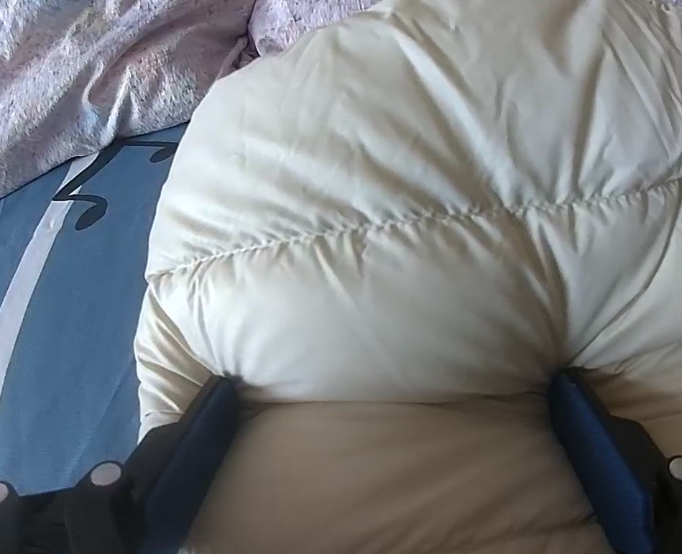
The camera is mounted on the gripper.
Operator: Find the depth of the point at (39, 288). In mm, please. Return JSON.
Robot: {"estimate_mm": 219}
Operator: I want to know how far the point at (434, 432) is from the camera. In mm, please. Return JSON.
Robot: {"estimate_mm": 92}
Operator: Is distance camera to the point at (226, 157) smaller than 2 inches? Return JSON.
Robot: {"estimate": false}
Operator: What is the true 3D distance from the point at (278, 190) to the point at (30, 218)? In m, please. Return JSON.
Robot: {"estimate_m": 0.286}
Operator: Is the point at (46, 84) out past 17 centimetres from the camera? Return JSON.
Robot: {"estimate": true}
